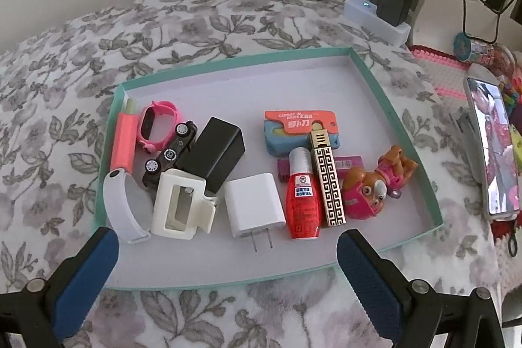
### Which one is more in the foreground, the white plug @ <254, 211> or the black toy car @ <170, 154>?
the white plug

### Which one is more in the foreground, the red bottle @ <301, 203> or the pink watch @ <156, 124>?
the red bottle

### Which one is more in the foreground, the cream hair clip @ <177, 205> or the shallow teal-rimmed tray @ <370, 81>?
the cream hair clip

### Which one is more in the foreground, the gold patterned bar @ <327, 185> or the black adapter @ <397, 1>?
the gold patterned bar

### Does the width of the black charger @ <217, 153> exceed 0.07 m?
no

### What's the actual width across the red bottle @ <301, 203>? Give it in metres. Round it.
roughly 0.03 m

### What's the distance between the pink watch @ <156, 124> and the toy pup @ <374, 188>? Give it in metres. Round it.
roughly 0.23 m

